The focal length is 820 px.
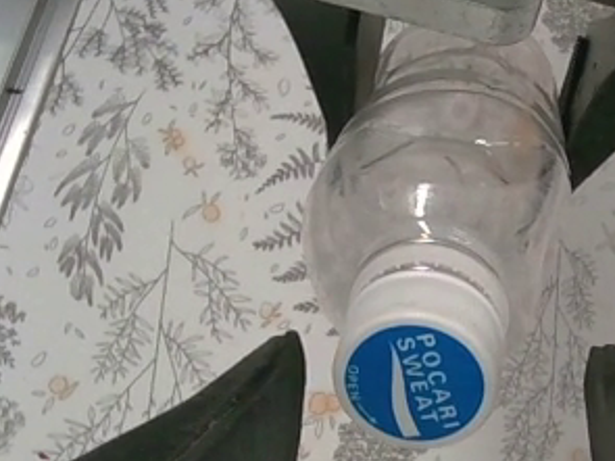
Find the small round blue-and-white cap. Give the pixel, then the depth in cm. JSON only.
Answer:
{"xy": [415, 380], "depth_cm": 14.0}

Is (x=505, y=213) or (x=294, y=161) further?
(x=294, y=161)

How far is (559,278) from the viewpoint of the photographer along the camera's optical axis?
45.7cm

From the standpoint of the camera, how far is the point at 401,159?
17.3cm

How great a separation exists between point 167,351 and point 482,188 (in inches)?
10.24

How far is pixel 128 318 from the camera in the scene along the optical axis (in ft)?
1.320

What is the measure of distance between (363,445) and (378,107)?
0.831 ft

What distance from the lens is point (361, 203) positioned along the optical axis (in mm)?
171

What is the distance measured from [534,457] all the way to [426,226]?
0.302 meters

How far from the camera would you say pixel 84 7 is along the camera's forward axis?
0.448 m

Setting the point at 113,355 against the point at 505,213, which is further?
the point at 113,355

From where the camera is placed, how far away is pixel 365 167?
6.86 inches

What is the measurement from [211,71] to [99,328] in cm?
14.6

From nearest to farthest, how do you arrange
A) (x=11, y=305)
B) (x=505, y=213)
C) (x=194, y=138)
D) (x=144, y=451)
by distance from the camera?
(x=144, y=451)
(x=505, y=213)
(x=11, y=305)
(x=194, y=138)

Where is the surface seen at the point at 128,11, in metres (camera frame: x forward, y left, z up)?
(0.453, 0.091, 0.114)

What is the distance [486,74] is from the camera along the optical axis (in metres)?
0.200

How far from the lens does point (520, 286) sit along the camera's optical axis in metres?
0.171

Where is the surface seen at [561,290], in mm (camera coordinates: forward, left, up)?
(455, -146, -35)
